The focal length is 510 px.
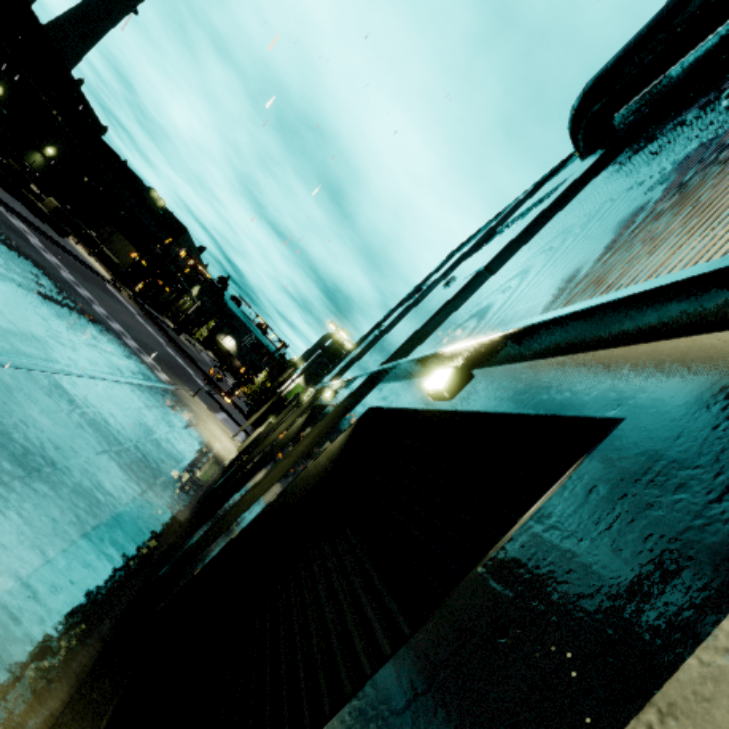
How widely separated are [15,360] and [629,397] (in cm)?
1202

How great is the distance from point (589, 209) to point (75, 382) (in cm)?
1250

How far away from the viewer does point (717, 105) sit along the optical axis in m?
6.06

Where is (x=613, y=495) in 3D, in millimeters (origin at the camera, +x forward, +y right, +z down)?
(1692, 786, 425)

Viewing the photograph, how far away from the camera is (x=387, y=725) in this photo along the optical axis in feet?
5.00

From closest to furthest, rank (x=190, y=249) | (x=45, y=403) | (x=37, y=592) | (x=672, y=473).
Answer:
(x=672, y=473), (x=37, y=592), (x=45, y=403), (x=190, y=249)

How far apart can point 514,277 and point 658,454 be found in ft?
17.2

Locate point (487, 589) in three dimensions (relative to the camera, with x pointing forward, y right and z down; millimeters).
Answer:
(1738, 410, 767)

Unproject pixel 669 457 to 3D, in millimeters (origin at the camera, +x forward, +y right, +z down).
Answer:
(1660, 932, 294)

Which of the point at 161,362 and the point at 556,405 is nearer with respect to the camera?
the point at 556,405

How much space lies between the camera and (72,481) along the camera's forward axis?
8341 mm

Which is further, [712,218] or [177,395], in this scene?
[177,395]

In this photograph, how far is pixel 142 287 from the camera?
62.4m

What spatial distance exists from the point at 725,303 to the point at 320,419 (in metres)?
6.48

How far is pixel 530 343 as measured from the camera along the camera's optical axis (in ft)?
10.7

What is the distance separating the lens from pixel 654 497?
155 cm

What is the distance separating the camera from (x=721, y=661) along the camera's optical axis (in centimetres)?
81

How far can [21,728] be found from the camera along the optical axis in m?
3.96

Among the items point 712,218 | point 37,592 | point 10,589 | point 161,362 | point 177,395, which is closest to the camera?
point 712,218

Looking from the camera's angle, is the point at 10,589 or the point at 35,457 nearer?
the point at 10,589

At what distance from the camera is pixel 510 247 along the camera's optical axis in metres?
8.55

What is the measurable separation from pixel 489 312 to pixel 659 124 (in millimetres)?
4862

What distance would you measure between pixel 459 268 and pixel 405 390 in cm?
1088
